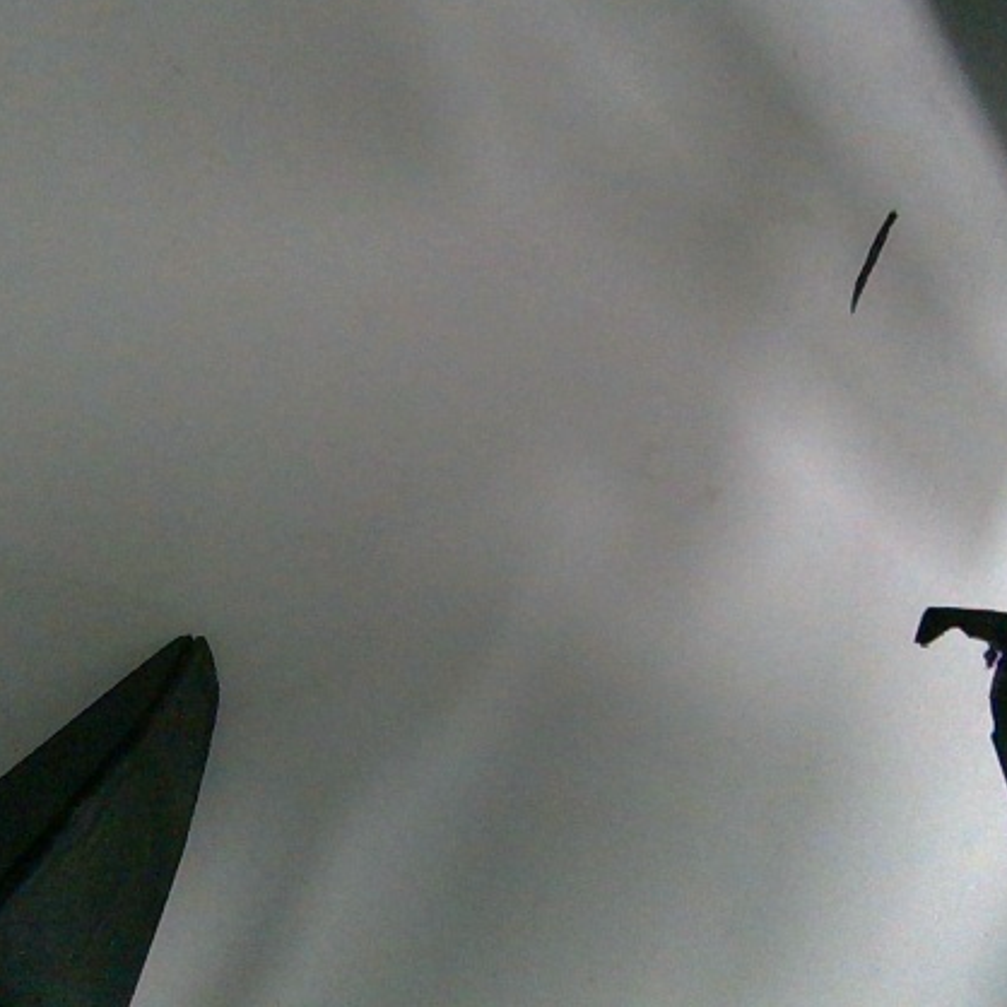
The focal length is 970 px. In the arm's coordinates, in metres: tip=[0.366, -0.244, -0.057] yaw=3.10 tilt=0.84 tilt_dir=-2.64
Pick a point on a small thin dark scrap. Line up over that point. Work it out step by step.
Small thin dark scrap: pixel (873, 256)
Going straight down, the gripper lands at: (416, 590)
Gap right in the image ≈ 0.104 m
Gap up in the image ≈ 0.047 m
Image right, in the arm's axes = (cos(yaw), sin(yaw)) = (cos(3.10), sin(3.10)) = (-0.999, 0.042)
Image up, in the arm's axes = (-sin(yaw), cos(yaw)) = (-0.042, -0.999)
Move = gap right × image right + gap up × image up = 0.104 × (-0.999, 0.042) + 0.047 × (-0.042, -0.999) = (-0.106, -0.043) m
Goal = tip + move = (0.366, -0.244) + (-0.106, -0.043) = (0.260, -0.287) m
Distance to move = √((-0.106)² + (-0.043)²) = 0.114 m
Lined up before moving (within 0.02 m)? 0.114 ≥ 0.02, so no
